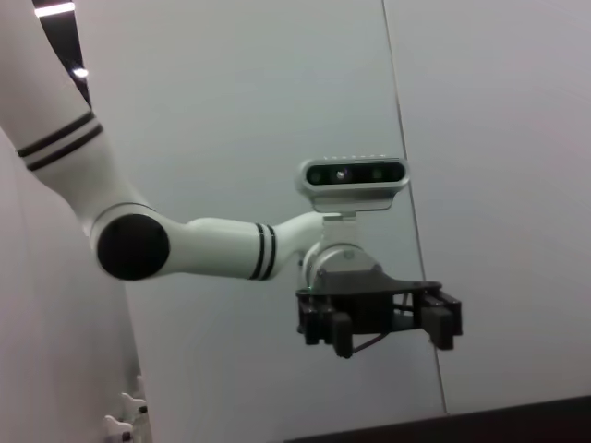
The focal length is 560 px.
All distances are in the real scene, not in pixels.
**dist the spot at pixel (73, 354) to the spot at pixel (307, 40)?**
About 1412 millimetres

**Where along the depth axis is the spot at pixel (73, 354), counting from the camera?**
About 1753 millimetres

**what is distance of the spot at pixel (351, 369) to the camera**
About 741 millimetres

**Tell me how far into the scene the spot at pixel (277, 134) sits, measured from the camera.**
About 730 millimetres

